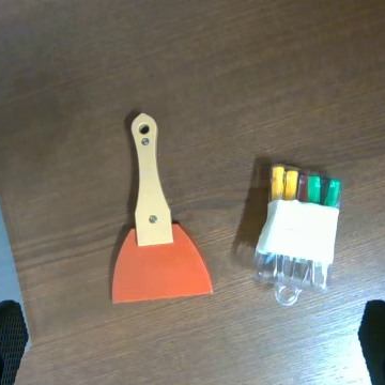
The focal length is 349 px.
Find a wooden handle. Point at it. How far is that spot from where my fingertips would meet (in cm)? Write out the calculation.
Where the fingertips would meet: pixel (186, 318), depth ≈ 9.5 cm
Wooden handle: pixel (156, 236), depth ≈ 33.2 cm
Forward = object depth - fingertip depth = 33.2 - 9.5 = 23.7 cm
Right of the fingertips ≈ -2.9 cm
Down from the fingertips ≈ 0.7 cm
Total distance = √(forward² + right² + down²) = √(23.7² + (-2.9)² + 0.7²) = 23.9 cm
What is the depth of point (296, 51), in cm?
36.6
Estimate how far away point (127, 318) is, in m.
0.341
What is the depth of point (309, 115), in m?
0.358
